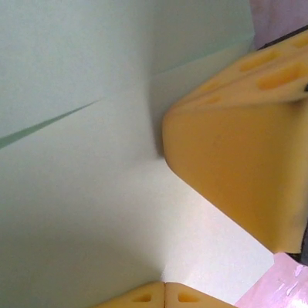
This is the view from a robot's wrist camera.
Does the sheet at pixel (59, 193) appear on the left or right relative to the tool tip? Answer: left
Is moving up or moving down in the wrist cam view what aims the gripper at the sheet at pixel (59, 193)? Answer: up
